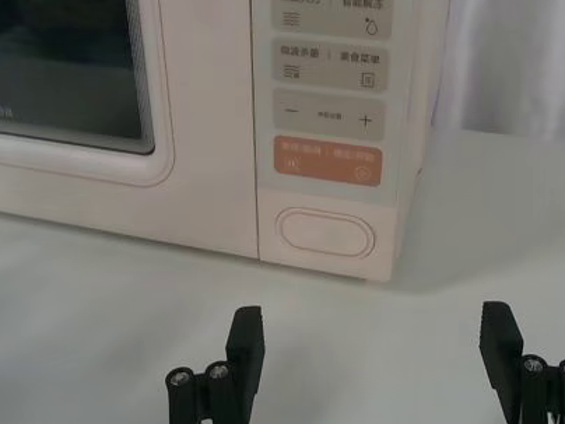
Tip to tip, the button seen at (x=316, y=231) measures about 57 mm.
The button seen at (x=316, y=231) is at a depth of 315 mm.
